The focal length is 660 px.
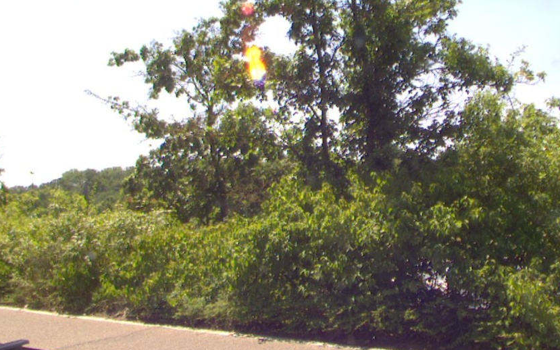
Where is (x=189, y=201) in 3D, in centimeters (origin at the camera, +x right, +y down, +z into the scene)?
(-219, 64, 1618)

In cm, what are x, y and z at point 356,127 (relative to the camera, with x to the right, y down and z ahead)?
(115, -68, 997)

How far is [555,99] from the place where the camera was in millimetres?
8667

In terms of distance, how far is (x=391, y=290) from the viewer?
6.71 metres

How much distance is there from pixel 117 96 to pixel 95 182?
24.0 ft

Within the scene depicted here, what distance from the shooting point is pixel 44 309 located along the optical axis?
915cm

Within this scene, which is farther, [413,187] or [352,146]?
[352,146]

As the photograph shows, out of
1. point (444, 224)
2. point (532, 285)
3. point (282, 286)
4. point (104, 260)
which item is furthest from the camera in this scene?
point (104, 260)

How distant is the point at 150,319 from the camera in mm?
8041

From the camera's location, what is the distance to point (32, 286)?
9.55m

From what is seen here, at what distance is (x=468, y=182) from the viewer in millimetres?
6652

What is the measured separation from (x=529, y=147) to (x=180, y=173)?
31.8ft

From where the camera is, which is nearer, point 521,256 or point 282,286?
point 521,256

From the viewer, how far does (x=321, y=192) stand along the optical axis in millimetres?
7942

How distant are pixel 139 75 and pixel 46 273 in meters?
7.55

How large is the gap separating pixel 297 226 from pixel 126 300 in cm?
294

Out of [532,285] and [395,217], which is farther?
[395,217]

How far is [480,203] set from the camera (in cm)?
637

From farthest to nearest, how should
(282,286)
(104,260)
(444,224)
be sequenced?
(104,260)
(282,286)
(444,224)

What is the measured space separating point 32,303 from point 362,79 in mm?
5575

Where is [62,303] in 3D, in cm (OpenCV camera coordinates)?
(-300, 172, 916)

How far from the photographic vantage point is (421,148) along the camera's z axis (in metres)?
9.38

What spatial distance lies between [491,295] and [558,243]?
1.43 meters
